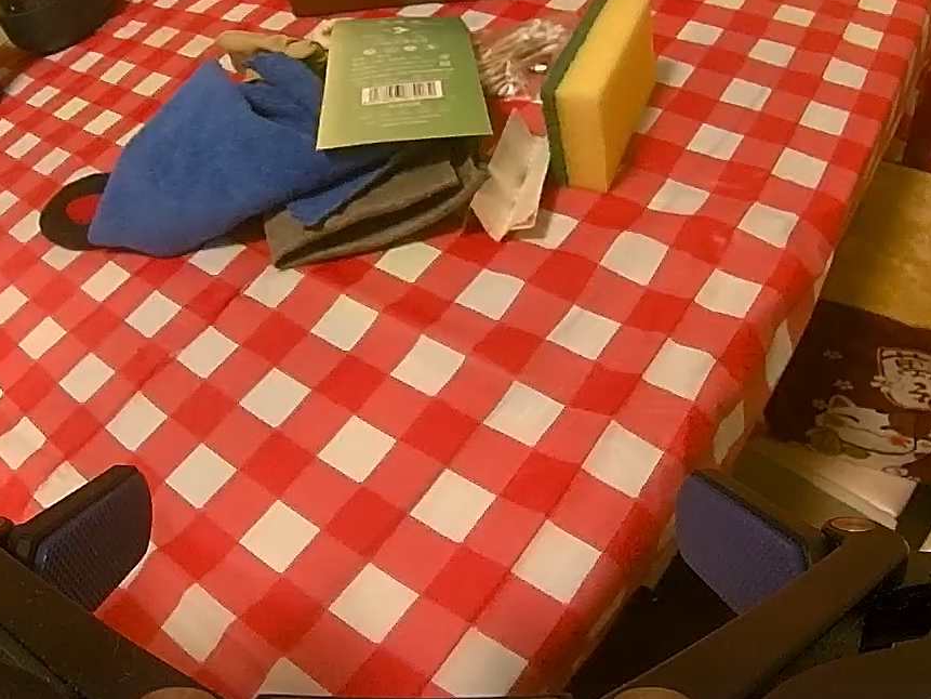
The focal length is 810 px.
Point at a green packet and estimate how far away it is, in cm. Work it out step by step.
Pixel: (400, 80)
Endpoints: (324, 85), (478, 73)
Apparent span = sqrt((478 - 324)**2 + (85 - 73)**2) = 154 px
True span ~ 9.4 cm
Distance = focal length * true span / apparent span = 810 * 9.4 / 154 = 49.4 cm
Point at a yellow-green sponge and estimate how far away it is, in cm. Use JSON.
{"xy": [606, 86], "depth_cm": 40.9}
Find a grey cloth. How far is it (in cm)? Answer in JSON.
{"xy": [373, 215], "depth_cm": 43.5}
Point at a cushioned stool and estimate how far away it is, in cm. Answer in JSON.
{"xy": [914, 324], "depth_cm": 57.2}
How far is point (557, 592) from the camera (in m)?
0.30
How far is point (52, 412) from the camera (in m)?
0.41
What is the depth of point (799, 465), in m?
0.74
